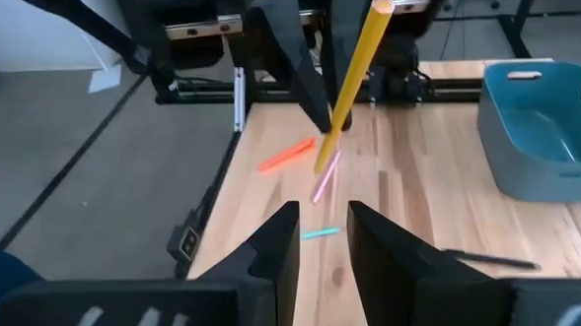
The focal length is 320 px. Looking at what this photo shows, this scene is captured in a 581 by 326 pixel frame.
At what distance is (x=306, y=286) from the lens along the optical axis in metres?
0.501

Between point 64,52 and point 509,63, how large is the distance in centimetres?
343.5

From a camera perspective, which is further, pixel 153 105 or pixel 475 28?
pixel 475 28

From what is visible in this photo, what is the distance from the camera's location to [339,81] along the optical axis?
0.169 metres

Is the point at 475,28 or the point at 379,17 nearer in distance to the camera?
the point at 379,17

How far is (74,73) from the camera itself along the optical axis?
296.3 centimetres

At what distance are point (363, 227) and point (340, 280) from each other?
1.483ft

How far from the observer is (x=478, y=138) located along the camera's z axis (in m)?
0.663

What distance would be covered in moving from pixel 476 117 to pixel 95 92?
2.890 metres

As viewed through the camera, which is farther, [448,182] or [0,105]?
[0,105]

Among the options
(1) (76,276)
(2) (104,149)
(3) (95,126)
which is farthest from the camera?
(3) (95,126)

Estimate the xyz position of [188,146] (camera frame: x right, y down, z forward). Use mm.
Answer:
(-645, -107, 2043)

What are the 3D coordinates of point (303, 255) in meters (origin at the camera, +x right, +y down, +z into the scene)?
(0.022, 0.155, 0.537)

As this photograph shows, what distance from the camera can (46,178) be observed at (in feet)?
6.598

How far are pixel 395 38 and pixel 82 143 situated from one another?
98.71 inches

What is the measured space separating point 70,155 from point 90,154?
5.74 inches

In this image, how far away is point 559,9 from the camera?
2.610 m

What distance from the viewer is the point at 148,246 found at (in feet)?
5.160

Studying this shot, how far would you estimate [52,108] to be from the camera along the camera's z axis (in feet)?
8.447

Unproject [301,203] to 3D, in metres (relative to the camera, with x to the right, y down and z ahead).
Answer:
(0.021, 0.077, 0.610)

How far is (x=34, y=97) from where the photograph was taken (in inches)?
108.19

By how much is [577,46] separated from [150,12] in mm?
3083

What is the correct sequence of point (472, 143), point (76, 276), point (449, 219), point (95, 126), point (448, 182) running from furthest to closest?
point (95, 126) → point (76, 276) → point (472, 143) → point (448, 182) → point (449, 219)
